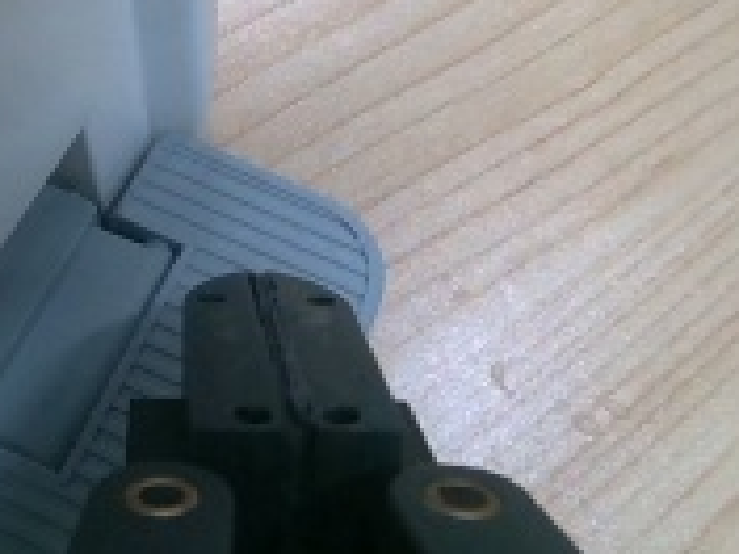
Is the gap between the camera and the grey pedal at <262, 220> smaller than 0.05 metres? no
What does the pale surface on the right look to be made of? Wood, or a wood-look laminate.
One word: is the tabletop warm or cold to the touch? Can't tell; temperature doesn't show in a photo.
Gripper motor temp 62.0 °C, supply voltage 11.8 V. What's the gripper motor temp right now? The gripper motor is at 62.0 °C.
i need the depth for the spot at <594, 123>
Answer in a sentence. Along the camera's viewing axis, the spot at <594, 123> is 0.16 metres out.
Is the camera more than 0.04 metres away from the spot at <10, 505>? yes
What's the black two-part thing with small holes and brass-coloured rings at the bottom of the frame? It's the gripper, with its two fingers closed together.
